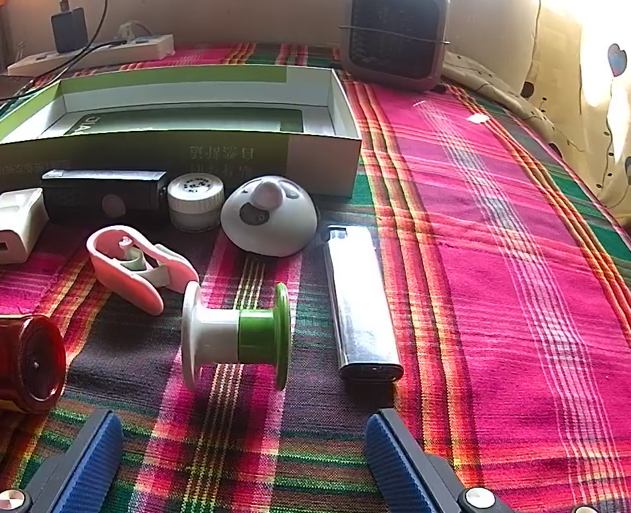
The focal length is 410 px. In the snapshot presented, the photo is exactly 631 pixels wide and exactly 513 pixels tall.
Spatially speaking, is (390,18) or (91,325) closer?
(91,325)

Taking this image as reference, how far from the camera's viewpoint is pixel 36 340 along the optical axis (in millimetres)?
100

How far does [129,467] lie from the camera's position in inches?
3.86

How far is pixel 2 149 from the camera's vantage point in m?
0.182

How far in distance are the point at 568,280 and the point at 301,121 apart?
0.700 feet

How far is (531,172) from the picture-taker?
305 millimetres

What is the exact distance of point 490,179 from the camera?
0.899 ft

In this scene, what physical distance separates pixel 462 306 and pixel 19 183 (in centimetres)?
25.2

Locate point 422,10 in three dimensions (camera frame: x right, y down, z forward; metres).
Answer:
(0.125, -0.263, 0.372)

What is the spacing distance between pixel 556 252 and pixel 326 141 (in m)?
0.149

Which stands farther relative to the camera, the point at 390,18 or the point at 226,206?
the point at 390,18

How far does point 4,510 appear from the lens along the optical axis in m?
0.049

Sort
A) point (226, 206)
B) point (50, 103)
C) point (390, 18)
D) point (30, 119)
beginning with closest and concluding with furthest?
point (226, 206) < point (30, 119) < point (50, 103) < point (390, 18)

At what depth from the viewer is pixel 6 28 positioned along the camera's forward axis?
52.0cm

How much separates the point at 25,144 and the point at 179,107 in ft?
0.485

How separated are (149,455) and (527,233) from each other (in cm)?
22.8

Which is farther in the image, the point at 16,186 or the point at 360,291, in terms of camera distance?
the point at 16,186

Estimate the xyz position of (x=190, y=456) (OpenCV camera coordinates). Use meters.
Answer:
(-0.035, 0.058, 0.104)

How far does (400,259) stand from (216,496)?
0.130 meters

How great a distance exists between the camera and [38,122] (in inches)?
10.39

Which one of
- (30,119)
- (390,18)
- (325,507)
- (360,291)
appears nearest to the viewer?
(325,507)

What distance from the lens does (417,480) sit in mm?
78

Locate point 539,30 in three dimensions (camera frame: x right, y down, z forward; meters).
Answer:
(0.342, -0.337, 0.470)
